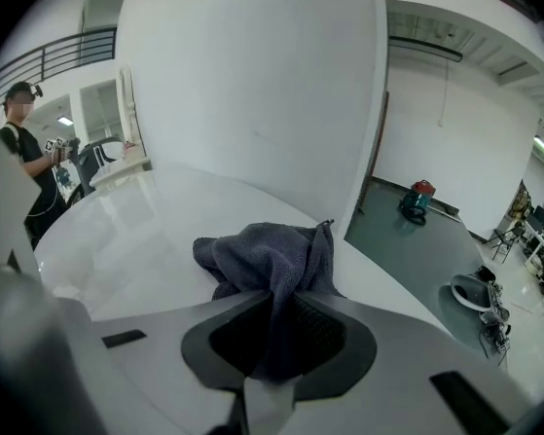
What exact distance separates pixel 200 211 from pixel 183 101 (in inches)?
14.66

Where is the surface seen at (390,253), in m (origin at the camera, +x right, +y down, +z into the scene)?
(1.122, 0.345, 1.125)

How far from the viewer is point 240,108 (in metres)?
0.24

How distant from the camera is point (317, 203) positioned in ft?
0.77

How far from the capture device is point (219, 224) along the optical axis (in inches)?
8.28

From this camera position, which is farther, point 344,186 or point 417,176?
point 417,176

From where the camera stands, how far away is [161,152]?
62.6 cm

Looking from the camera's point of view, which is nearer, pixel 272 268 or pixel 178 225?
pixel 272 268

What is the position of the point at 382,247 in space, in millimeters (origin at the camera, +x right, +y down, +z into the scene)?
(1080, 297, 1197)

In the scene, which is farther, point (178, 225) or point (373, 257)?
point (373, 257)

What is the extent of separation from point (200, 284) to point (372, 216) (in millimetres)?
1944

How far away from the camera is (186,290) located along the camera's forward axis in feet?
0.42

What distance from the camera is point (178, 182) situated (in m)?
0.36

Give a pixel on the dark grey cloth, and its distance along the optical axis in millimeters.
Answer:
[270, 255], 113 millimeters

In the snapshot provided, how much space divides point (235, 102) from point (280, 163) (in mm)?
153

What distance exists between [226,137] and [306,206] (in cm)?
23.1

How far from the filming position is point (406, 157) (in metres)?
1.83

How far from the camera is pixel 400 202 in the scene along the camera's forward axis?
1.76 m
